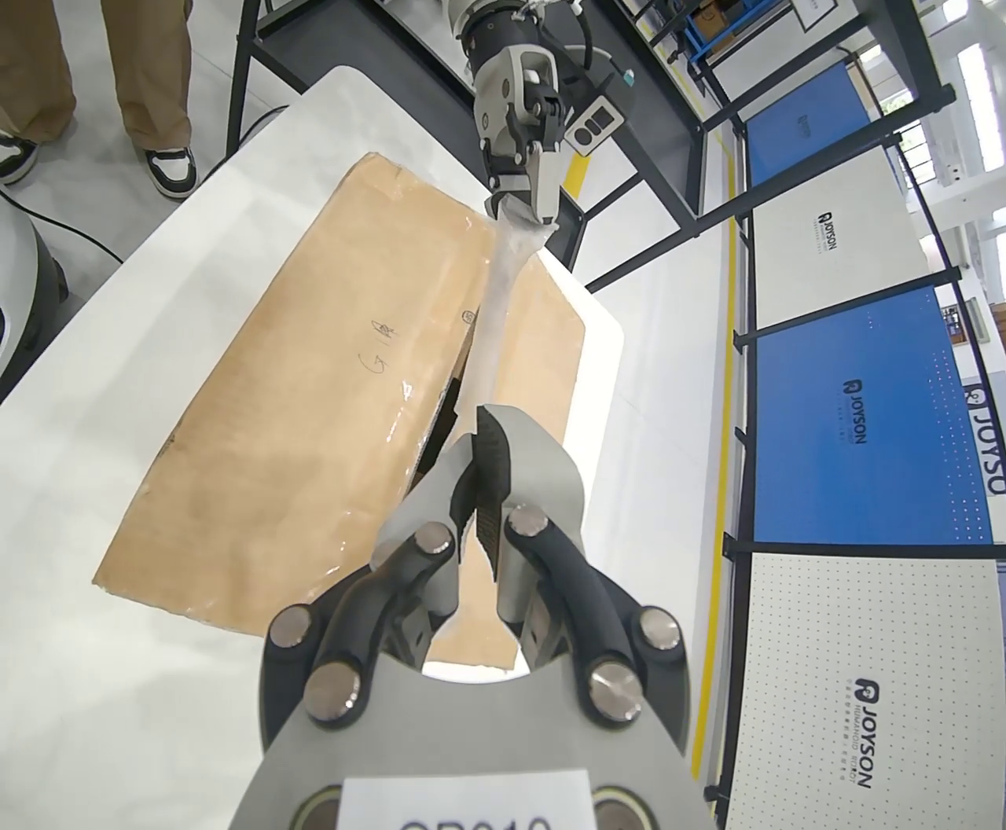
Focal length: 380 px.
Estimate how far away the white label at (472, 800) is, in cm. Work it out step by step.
True span ~ 3.5 cm
Edge pixels: (341, 800), (591, 800)
Span in the image = 591 - 341 = 250 px
Depth = focal length * true span / span in the image = 380 * 3.5 / 250 = 5.3 cm
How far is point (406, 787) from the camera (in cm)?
5.1
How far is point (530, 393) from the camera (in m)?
0.312
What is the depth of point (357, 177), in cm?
26.1
